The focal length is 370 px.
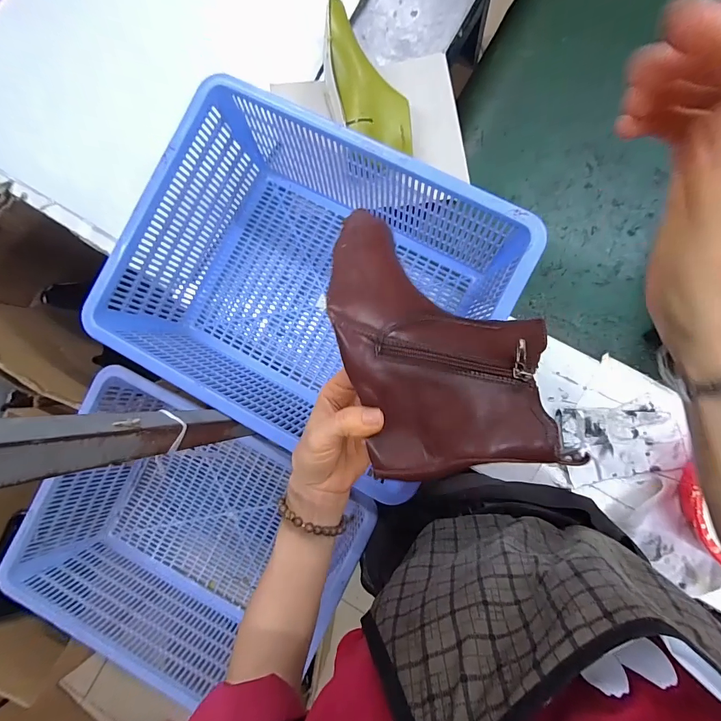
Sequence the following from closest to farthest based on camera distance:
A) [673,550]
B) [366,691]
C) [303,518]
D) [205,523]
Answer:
[366,691] → [303,518] → [673,550] → [205,523]

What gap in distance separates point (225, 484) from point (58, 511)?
0.804ft

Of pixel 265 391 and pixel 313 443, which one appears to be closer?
pixel 313 443

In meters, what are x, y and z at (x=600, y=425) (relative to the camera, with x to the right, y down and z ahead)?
(0.348, 0.094, 0.519)

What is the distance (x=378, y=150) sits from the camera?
445mm

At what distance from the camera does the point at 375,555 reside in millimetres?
470

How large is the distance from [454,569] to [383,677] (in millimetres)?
92

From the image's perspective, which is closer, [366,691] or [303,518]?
[366,691]

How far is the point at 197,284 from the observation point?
2.022 feet

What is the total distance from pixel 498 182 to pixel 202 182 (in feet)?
1.538

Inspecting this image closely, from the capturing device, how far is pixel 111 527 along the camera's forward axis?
69.6cm

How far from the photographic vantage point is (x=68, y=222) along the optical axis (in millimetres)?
658

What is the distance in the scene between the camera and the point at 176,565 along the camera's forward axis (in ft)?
2.251

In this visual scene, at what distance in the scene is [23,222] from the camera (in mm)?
1060

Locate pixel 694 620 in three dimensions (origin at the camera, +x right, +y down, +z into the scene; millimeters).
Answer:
(189, 147, 198)

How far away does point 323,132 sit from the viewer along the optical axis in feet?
1.508

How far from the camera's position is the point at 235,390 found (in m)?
0.496

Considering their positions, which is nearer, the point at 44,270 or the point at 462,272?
the point at 462,272

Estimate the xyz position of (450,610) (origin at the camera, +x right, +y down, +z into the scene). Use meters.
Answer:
(0.057, 0.157, 0.228)

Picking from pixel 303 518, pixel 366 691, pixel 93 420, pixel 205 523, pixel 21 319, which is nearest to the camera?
pixel 366 691

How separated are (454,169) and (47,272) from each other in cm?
123.4

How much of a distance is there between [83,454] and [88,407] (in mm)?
386

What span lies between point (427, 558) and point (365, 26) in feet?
2.663
